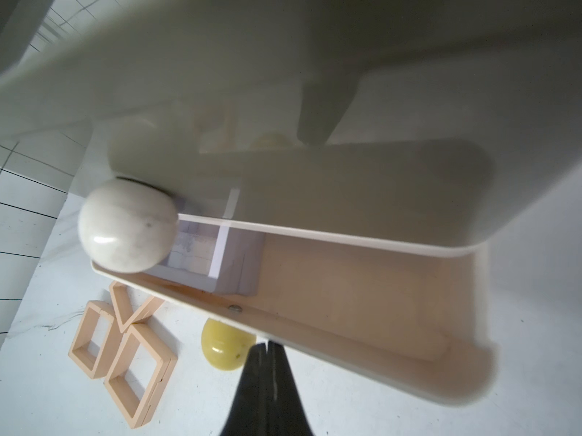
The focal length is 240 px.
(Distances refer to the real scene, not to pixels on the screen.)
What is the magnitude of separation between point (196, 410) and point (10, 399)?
0.368m

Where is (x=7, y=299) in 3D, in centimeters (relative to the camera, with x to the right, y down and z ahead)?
(-54.1, 14.6, 41.1)

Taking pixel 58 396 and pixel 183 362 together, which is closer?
pixel 183 362

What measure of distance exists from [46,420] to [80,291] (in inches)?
6.19

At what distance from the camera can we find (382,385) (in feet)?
0.604

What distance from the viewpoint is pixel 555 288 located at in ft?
0.560

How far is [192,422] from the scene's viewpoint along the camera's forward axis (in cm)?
22.6

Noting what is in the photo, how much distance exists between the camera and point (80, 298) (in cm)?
34.1

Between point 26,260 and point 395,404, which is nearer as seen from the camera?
point 395,404

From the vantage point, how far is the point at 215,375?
0.232m

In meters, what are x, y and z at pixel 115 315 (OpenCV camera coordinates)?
(-0.224, 0.116, 0.290)

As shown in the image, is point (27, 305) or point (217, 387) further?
point (27, 305)

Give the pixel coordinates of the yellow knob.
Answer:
[225, 347]

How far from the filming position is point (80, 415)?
0.277m

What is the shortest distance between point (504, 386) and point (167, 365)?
10.87 inches

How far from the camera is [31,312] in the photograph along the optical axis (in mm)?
379

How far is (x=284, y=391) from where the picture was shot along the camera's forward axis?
0.068 meters

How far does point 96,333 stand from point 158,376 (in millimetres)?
149
